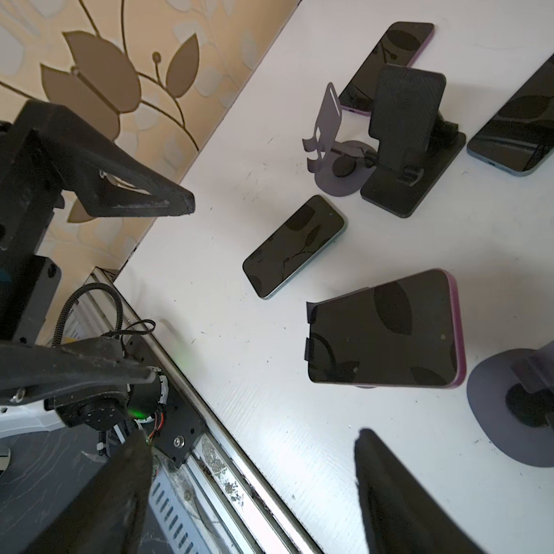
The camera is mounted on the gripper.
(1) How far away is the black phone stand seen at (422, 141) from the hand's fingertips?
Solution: 32.3 cm
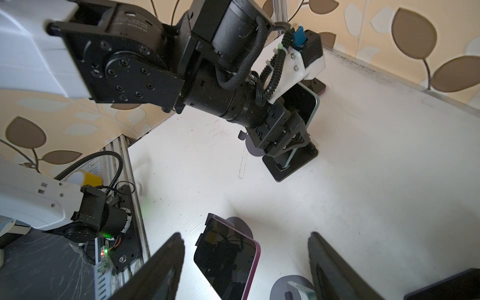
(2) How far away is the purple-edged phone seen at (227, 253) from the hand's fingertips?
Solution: 16.6 cm
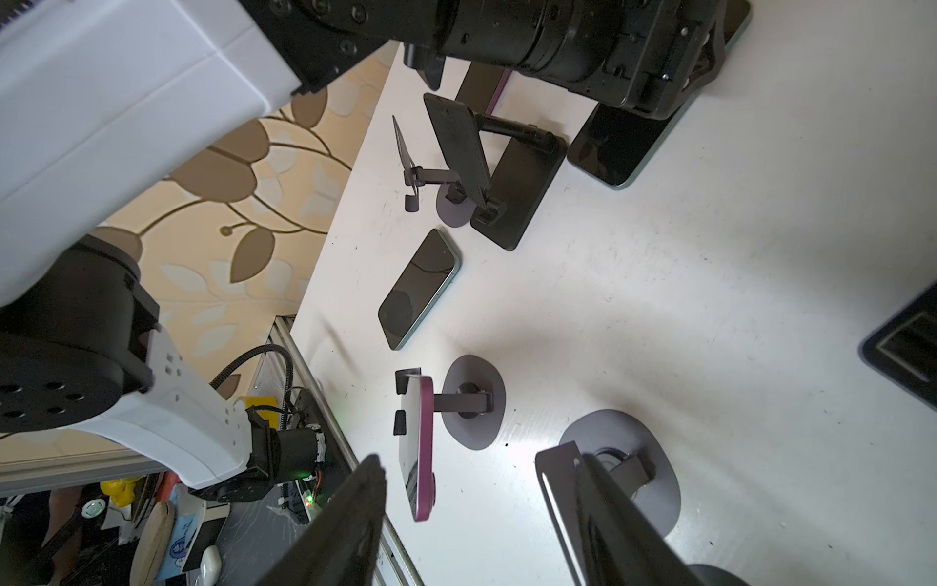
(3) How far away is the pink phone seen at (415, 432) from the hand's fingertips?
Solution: 10.7 cm
